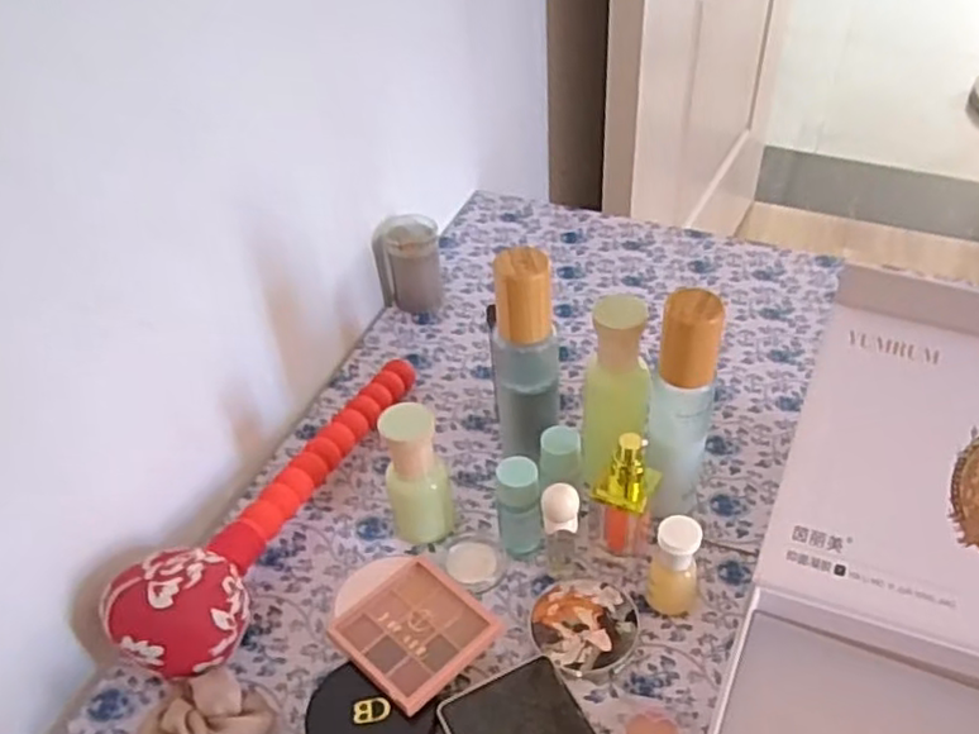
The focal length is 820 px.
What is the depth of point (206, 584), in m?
0.521
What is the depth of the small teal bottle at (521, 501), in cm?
53.5
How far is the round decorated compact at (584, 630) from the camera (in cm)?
52.0
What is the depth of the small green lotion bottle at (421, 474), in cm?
53.2
